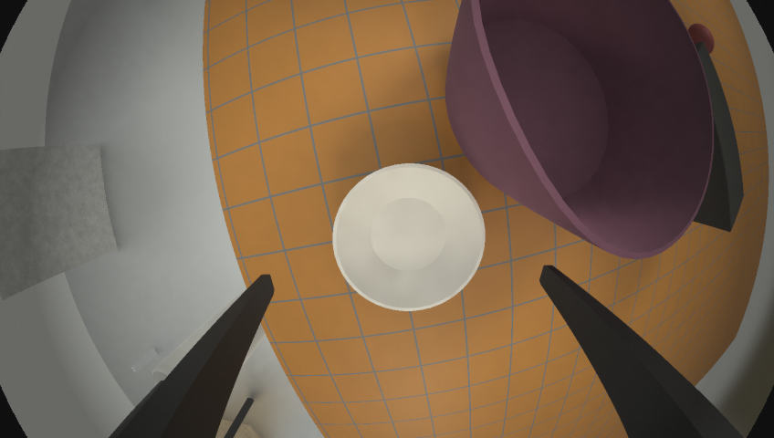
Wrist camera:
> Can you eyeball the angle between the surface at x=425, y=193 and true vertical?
~52 degrees
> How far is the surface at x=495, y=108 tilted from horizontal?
~88 degrees
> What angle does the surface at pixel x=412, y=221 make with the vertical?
~90 degrees
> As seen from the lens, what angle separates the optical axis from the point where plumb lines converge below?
~11 degrees
